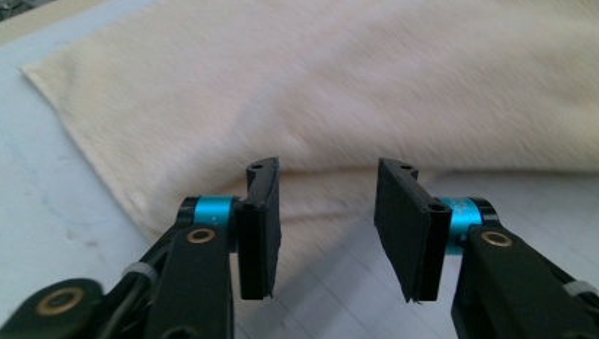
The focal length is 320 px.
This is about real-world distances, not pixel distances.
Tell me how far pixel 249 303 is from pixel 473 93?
0.506ft

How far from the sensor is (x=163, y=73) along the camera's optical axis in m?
0.226

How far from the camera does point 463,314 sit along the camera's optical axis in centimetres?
7.2

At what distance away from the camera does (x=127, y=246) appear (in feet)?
0.520

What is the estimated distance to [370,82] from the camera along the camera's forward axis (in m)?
0.171

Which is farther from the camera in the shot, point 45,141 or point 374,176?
point 45,141

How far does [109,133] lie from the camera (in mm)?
198

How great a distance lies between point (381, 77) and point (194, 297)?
15.2 cm

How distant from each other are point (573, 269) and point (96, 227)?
0.778 ft

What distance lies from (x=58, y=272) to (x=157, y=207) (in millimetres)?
56

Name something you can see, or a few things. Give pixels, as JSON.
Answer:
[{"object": "towel", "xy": [354, 82]}]

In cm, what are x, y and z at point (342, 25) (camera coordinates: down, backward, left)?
(-11.4, -24.9, -3.4)

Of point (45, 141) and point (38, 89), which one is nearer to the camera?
point (45, 141)

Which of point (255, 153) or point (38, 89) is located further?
point (38, 89)

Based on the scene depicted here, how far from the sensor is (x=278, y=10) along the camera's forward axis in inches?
10.37

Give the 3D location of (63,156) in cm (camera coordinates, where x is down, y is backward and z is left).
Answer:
(-0.8, -19.0, 14.4)

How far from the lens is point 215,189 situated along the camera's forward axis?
15.9cm

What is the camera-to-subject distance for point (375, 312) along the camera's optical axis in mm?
140
